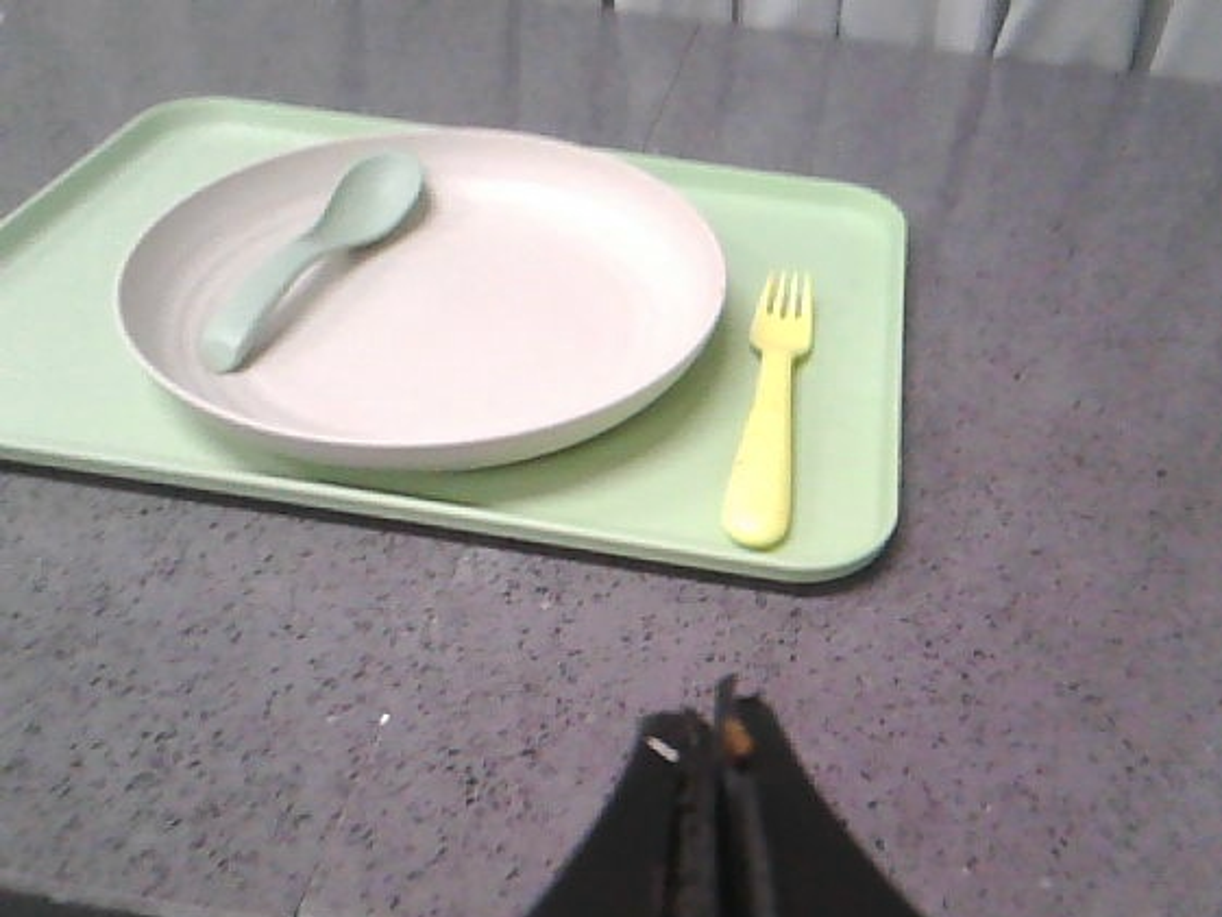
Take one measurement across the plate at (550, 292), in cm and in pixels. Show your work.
Actual size ≈ 21.7 cm
Edge pixels: (118, 298), (722, 298)
Size in the image = 722 - 118 = 604 px
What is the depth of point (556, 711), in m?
0.301
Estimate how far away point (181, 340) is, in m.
0.404
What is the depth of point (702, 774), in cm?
9.6
